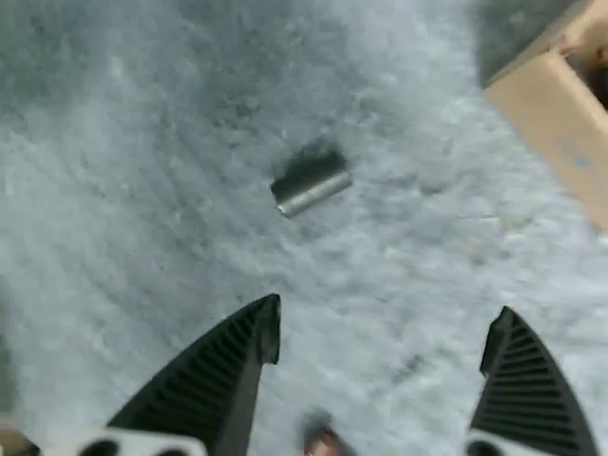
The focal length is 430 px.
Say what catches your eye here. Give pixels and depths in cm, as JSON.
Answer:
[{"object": "sleeve", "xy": [311, 183], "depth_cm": 19.0}]

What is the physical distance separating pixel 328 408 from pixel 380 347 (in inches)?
1.55

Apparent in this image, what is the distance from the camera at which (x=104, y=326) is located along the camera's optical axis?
208 millimetres

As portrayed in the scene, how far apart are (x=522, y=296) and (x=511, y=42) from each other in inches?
4.72

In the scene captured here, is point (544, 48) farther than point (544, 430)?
Yes

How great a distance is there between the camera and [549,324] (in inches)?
8.14

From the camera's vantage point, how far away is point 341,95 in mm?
201

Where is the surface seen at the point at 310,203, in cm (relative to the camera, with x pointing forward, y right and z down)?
(19.7, -0.2, -1.2)

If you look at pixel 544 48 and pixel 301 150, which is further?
pixel 301 150

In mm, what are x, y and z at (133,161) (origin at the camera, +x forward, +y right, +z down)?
(203, -86, -32)

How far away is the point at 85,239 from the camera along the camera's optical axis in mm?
206

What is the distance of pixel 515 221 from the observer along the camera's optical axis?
8.05 inches

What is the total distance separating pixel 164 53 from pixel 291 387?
0.170 m

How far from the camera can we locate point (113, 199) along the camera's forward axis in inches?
8.05

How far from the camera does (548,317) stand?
0.207 m

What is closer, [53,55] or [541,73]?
[541,73]

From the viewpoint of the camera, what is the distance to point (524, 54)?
18.0cm

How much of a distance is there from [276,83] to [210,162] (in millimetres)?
49
